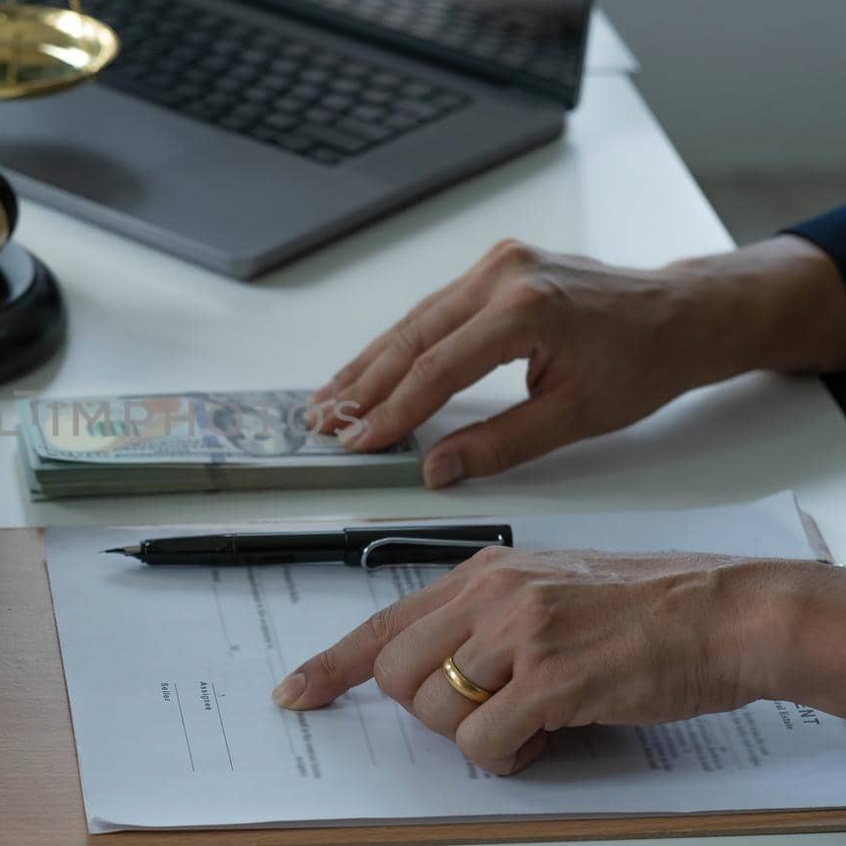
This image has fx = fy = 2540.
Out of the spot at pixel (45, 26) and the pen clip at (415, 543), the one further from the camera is the spot at pixel (45, 26).
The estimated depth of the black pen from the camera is 895 mm.
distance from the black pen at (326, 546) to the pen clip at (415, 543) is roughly 31 mm
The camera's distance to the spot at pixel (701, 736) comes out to 826 mm.
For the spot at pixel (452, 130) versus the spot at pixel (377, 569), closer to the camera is the spot at pixel (377, 569).
